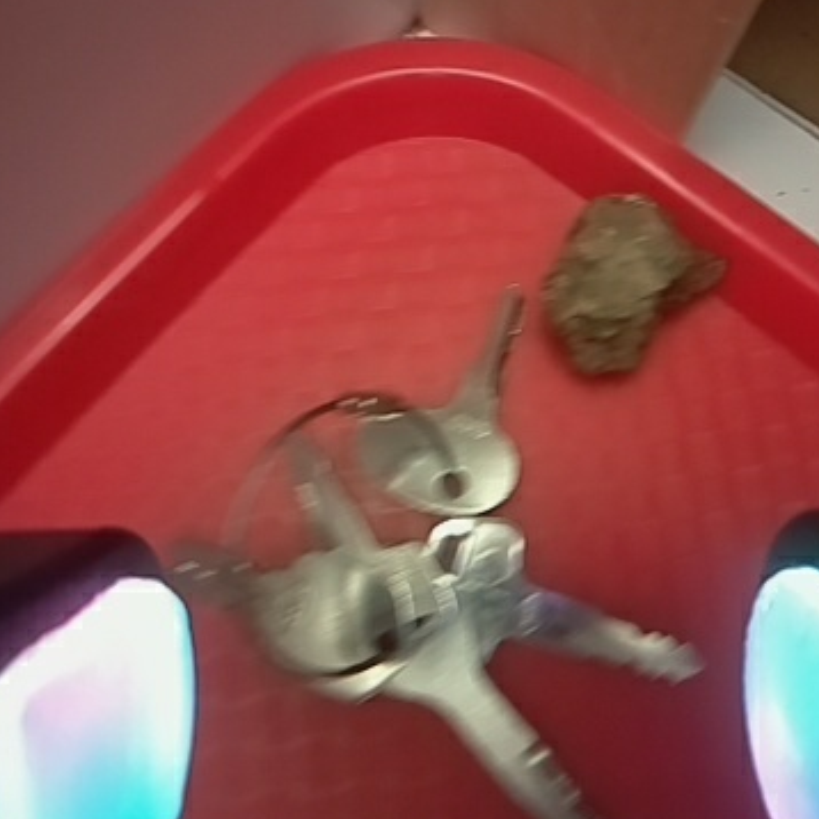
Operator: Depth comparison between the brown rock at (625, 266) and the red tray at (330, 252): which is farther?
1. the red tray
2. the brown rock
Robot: 1
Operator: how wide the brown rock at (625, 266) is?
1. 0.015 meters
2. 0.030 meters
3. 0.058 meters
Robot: 2
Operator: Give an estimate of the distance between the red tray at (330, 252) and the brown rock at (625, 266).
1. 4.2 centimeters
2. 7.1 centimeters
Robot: 2
